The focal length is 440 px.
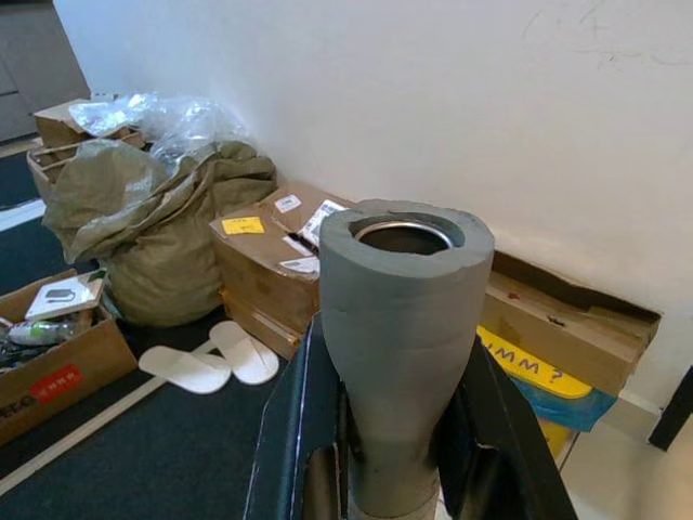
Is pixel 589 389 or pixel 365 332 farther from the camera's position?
pixel 589 389

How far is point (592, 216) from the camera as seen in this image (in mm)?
749

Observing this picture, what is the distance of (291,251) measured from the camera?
1039 mm

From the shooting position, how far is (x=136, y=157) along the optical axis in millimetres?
1145

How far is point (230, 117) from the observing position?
1271 millimetres

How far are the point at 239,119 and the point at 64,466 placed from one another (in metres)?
0.954

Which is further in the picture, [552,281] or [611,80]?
[552,281]

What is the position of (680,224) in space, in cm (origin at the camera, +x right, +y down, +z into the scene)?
(51.4, -4.3, 67.1)

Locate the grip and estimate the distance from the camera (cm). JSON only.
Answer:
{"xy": [401, 325], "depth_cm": 6.0}

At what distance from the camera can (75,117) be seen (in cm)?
136.5

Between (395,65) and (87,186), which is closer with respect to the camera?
(395,65)

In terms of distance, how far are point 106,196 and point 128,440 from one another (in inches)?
22.73

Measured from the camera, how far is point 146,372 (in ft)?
3.657

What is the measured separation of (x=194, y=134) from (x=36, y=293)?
591 millimetres

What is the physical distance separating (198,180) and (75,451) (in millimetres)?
670

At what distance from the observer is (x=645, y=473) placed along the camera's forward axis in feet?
2.758

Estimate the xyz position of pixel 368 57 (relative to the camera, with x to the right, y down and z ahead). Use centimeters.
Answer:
(4.5, -39.7, 89.1)

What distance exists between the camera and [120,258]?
108.6 centimetres
